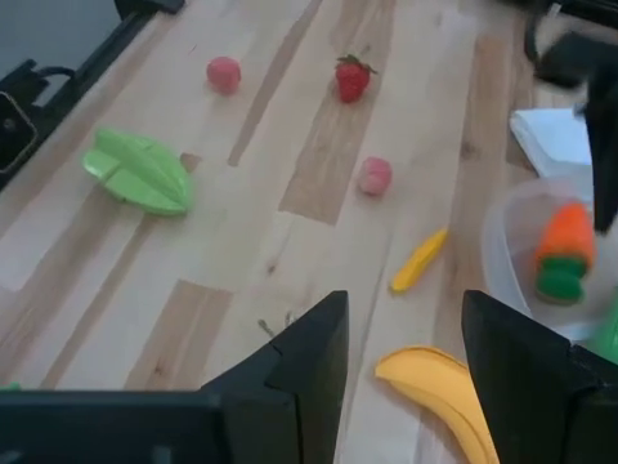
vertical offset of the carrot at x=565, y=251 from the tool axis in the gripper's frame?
It's 6.0 centimeters down in the gripper's frame.
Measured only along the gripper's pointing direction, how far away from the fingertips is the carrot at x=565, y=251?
It's 18.2 centimeters.
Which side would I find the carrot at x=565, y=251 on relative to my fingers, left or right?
The answer is right.
